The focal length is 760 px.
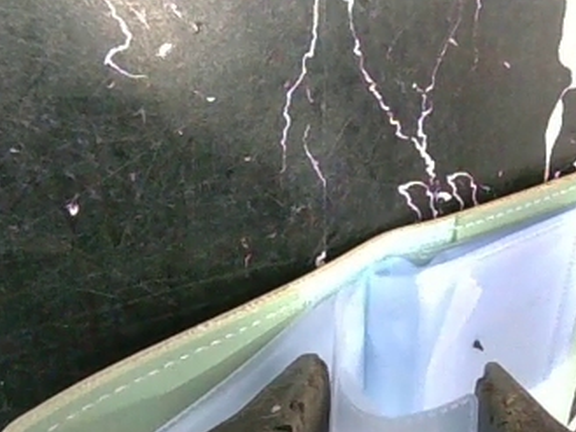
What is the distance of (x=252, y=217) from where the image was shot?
145 millimetres

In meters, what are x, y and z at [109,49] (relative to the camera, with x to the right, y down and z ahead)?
(-0.026, -0.024, 0.120)

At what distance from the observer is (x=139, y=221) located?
13.5 cm

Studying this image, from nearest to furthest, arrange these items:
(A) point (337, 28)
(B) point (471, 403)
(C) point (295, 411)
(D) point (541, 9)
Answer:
1. (C) point (295, 411)
2. (A) point (337, 28)
3. (D) point (541, 9)
4. (B) point (471, 403)

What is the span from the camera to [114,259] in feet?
0.446

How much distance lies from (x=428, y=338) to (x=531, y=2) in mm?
76

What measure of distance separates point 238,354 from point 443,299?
0.048 metres

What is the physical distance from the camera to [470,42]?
0.498 ft

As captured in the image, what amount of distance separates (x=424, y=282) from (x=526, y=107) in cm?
4.6

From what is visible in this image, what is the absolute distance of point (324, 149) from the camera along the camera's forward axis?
5.76 inches

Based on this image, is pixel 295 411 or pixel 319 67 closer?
pixel 295 411

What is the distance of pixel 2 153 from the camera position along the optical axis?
11.9cm

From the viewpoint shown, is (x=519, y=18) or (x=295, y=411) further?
(x=519, y=18)

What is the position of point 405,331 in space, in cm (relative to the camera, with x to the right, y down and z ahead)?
(2.6, 2.6, 16.7)

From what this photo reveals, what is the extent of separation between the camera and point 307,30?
13.4cm

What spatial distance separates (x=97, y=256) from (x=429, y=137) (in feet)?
0.230

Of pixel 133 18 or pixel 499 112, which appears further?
pixel 499 112

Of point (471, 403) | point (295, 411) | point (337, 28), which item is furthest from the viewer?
point (471, 403)

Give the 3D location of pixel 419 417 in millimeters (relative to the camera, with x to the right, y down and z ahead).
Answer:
(32, 49, 181)

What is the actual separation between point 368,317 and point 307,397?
47 mm

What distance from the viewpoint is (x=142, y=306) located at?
0.469 ft

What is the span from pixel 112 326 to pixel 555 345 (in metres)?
0.124

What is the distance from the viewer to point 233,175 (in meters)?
0.140
